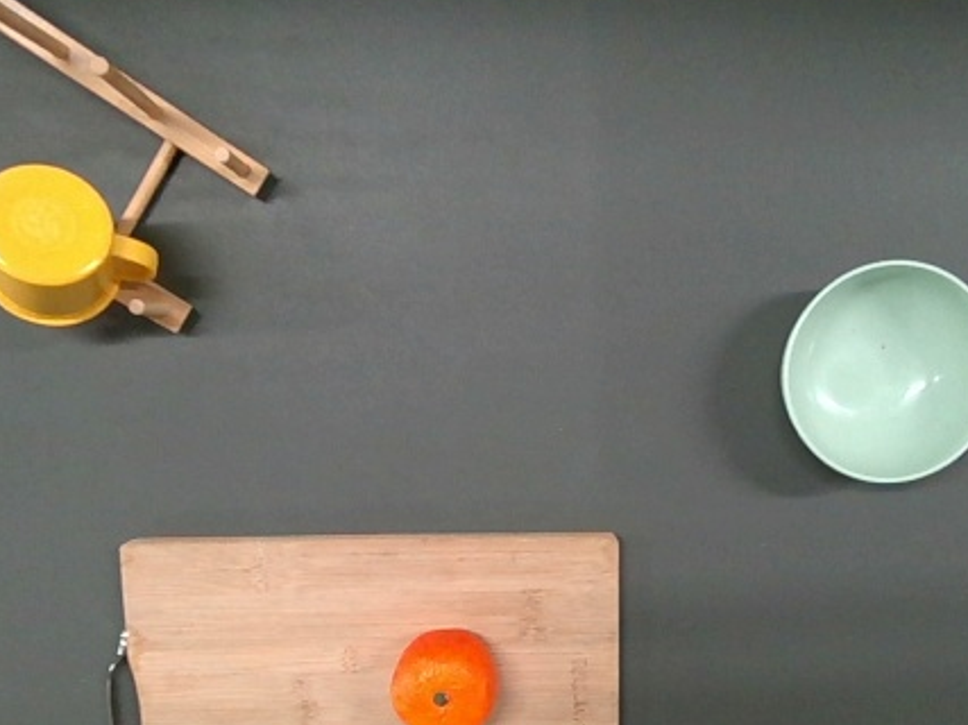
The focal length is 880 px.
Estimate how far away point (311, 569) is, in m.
0.58
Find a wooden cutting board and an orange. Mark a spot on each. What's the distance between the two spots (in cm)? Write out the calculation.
Wooden cutting board: pixel (266, 642), depth ~ 59.0 cm
Orange: pixel (443, 687), depth ~ 54.0 cm
Difference across the image ~ 12.5 cm
Depth difference = 59.0 - 54.0 = 5.0 cm
Straight-line distance = sqrt(difference across the image**2 + depth difference**2) = sqrt(12.5**2 + 5.0**2) = 13.5 cm
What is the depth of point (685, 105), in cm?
55.7
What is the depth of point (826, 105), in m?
0.56
